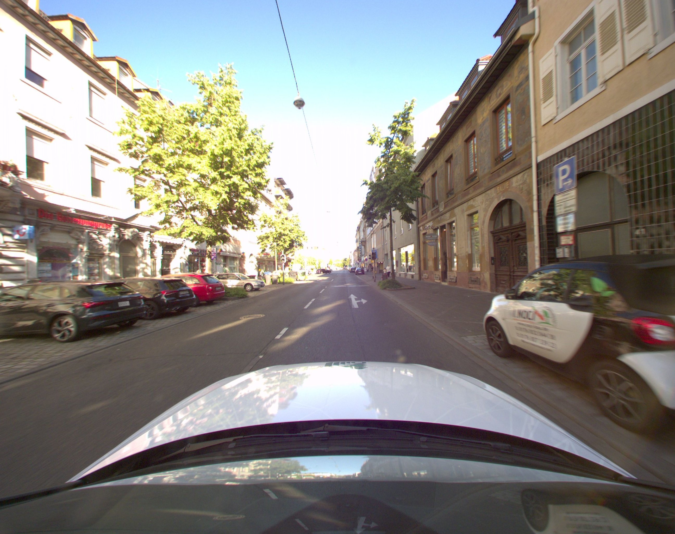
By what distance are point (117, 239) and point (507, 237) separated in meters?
19.4

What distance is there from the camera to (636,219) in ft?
18.2

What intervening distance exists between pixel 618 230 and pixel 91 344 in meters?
12.9

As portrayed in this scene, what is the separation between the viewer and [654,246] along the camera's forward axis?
5.25 m

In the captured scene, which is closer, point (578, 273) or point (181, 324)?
point (578, 273)

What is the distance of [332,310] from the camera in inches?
351

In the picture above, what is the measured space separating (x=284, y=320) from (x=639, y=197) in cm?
891

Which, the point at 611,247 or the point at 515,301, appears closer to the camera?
the point at 515,301

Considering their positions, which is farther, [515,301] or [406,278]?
[406,278]

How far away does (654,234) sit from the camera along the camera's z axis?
525cm

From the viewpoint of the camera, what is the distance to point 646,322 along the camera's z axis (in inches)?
88.2

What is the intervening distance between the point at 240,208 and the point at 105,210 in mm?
7109

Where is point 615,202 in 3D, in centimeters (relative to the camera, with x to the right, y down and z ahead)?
(673, -153, 622)

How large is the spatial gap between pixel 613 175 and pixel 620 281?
5.62 m

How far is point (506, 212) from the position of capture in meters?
10.5

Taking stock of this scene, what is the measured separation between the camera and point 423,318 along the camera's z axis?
737cm

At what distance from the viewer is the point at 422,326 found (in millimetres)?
6470

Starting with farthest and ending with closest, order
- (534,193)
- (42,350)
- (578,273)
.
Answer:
(534,193) → (42,350) → (578,273)

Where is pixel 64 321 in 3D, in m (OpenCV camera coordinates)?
(-6.60, 1.31, 6.01)

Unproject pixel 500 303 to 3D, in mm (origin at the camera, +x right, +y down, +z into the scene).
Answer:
(2566, 602, 4098)

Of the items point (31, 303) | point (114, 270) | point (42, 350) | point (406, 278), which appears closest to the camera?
point (42, 350)

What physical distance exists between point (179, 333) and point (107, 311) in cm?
179

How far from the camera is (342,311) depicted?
8567 mm
